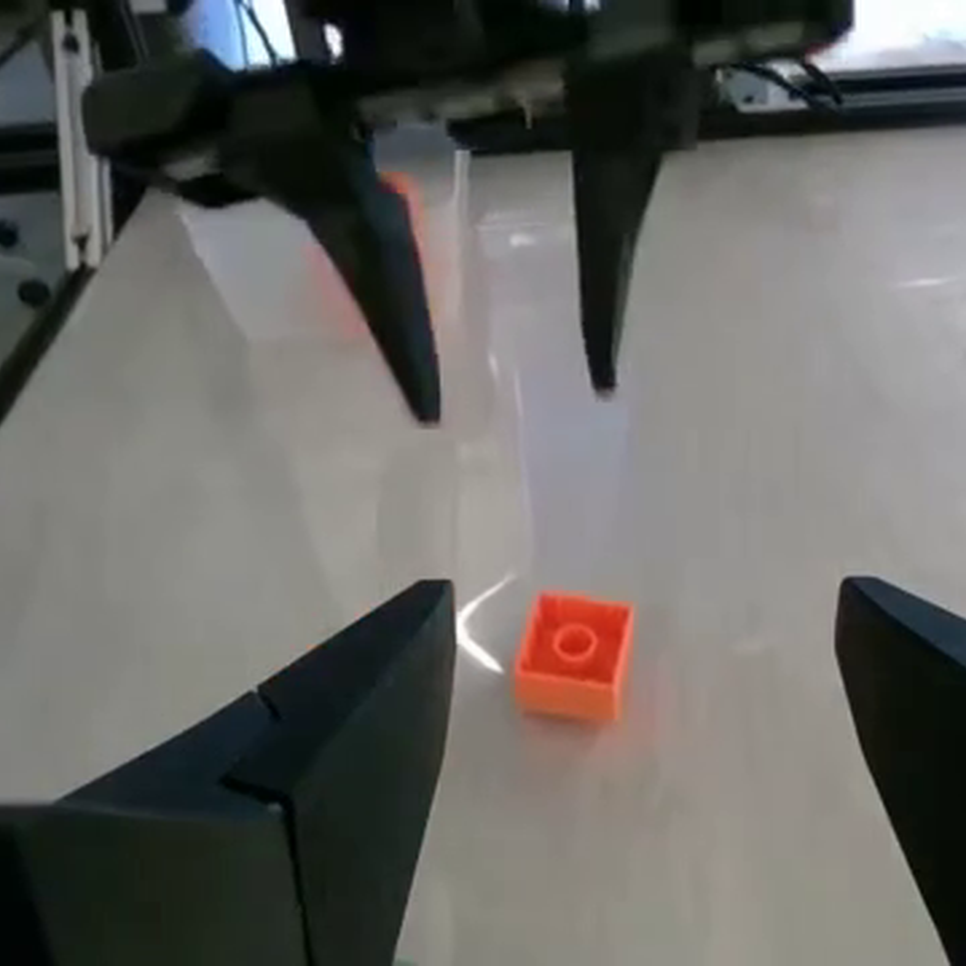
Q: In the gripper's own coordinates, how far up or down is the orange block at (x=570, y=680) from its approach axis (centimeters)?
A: Down: 9.2 cm.
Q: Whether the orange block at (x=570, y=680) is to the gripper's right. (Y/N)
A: N
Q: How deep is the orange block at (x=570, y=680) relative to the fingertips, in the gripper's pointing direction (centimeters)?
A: About 12.6 cm.
